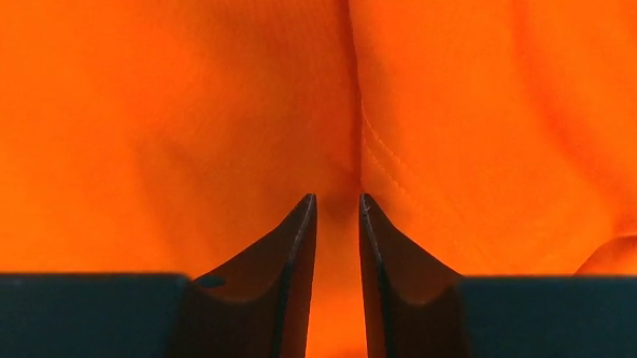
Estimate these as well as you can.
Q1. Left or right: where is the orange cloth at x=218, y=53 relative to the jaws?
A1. Should be left.

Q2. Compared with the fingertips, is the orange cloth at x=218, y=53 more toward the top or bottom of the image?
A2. The orange cloth at x=218, y=53 is closer to the top edge than the fingertips.

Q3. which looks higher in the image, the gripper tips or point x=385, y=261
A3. In the image, the gripper tips appear higher than point x=385, y=261.

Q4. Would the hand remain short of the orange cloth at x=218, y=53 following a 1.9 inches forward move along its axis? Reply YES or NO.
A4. NO

